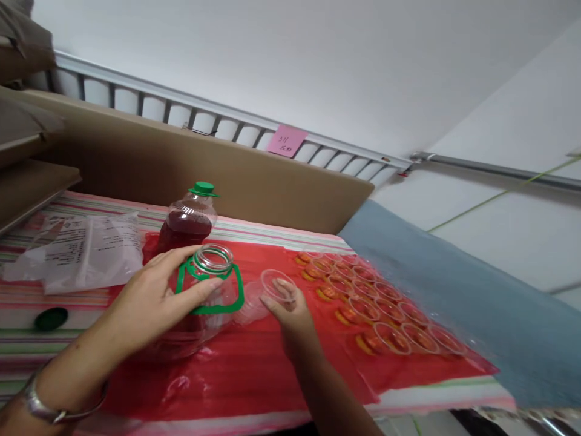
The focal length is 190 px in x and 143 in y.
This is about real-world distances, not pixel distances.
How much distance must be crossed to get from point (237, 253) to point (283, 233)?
1.078 feet

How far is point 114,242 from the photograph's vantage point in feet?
1.064

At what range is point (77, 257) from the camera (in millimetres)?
275

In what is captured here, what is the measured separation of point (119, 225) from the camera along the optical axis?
14.24 inches

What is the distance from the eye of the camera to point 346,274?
716mm

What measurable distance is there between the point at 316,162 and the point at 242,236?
2.102 feet

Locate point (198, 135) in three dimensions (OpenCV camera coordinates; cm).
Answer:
(-32.0, -40.1, 62.0)

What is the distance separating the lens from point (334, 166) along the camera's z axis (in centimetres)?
110.8

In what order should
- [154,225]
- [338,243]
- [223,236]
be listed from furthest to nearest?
1. [338,243]
2. [223,236]
3. [154,225]

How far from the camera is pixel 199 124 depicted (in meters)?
0.689

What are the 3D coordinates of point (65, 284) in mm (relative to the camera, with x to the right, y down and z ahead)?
(-395, 166, 230)

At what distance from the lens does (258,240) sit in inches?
28.55

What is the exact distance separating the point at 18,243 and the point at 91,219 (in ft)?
0.479

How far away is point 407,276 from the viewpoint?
0.919 m

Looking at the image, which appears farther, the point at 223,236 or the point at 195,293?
the point at 223,236

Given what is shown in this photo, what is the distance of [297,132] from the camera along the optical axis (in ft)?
2.873

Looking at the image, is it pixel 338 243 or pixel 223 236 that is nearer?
pixel 223 236

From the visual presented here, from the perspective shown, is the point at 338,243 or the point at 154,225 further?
the point at 338,243

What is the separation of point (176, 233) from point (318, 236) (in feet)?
2.464

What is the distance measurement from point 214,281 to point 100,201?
0.661 m

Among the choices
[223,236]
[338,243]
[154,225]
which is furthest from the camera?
[338,243]

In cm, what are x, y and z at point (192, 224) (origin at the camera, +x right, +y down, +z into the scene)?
(-21.3, 2.2, 38.7)

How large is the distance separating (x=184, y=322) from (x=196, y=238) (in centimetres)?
26.0
